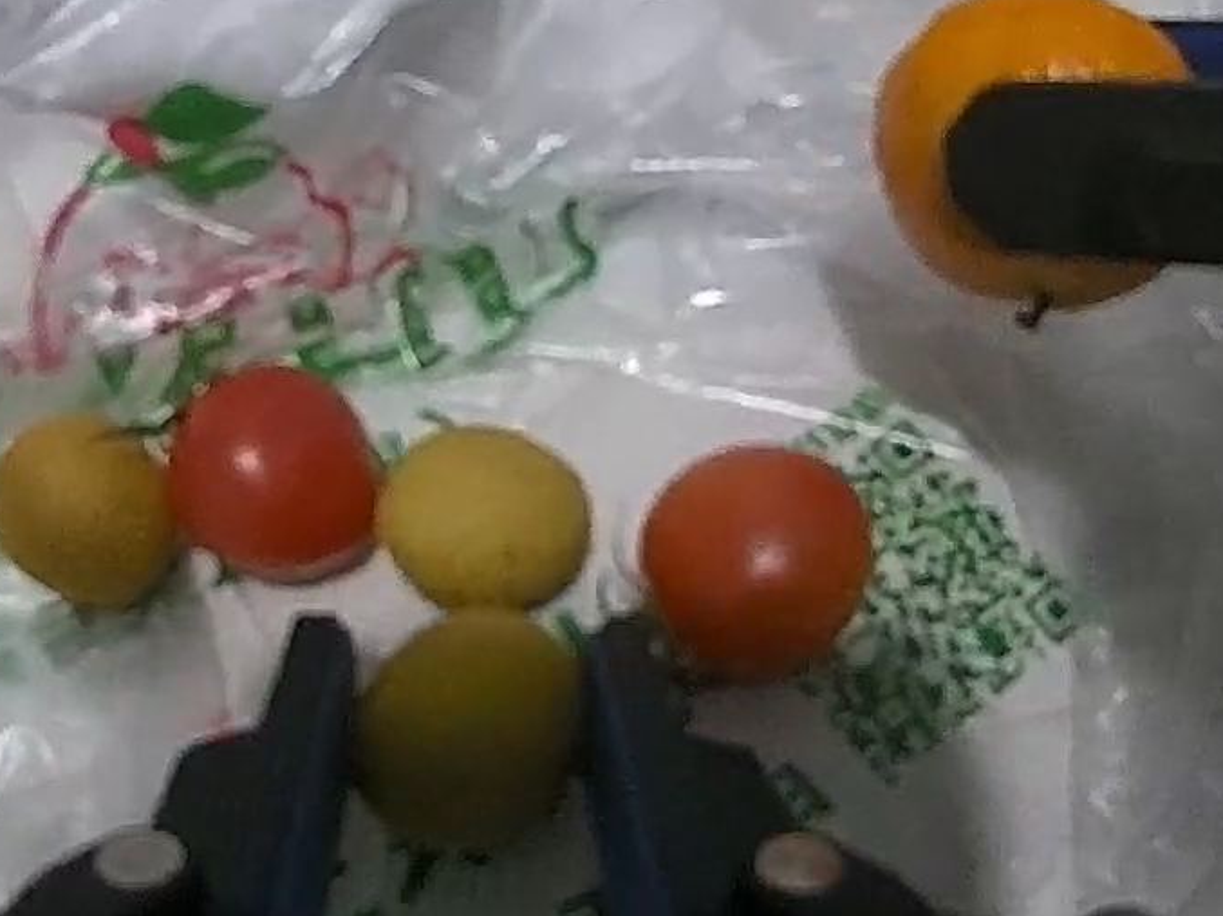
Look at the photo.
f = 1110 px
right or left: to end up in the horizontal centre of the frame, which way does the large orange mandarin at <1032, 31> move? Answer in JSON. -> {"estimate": "left"}
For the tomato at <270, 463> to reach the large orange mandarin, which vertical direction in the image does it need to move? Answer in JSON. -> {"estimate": "up"}
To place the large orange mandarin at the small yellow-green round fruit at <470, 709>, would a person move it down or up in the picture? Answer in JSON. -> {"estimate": "down"}
